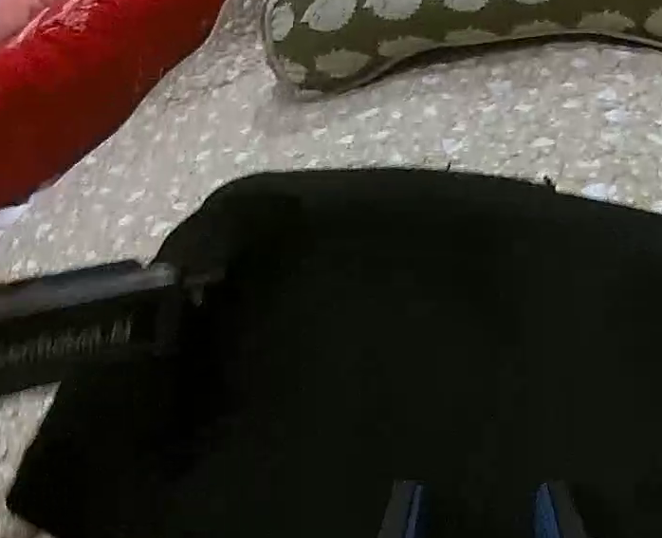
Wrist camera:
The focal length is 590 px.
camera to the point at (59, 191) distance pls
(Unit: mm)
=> 521 millimetres.
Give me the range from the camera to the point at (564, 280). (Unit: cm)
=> 16.5 centimetres.
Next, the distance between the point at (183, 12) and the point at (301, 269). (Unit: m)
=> 0.561 metres.
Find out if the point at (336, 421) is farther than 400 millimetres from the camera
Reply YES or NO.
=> NO.
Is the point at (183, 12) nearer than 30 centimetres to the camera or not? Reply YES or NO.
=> NO.
